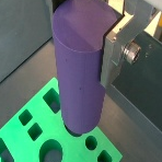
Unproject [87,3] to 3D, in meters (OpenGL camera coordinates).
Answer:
(0.005, 0.047, -0.141)

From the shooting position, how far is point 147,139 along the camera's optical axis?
0.443 meters

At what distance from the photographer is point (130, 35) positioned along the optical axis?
110 mm

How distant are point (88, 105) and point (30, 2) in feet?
1.612

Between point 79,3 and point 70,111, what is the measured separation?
7.4 centimetres

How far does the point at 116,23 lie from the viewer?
0.386 feet

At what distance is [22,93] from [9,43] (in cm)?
13.1

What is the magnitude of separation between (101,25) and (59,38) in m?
0.032

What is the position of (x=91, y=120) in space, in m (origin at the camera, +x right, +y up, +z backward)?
(0.011, -0.031, -0.176)

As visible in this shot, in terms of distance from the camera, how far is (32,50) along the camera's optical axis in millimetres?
566

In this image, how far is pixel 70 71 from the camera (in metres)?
0.132

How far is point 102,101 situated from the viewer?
0.556 ft

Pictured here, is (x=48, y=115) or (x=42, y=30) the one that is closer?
(x=48, y=115)

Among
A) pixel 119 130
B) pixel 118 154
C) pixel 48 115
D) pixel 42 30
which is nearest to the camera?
pixel 118 154

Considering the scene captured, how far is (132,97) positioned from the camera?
483 millimetres

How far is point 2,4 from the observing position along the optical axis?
0.518m

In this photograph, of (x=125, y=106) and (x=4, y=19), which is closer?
(x=125, y=106)
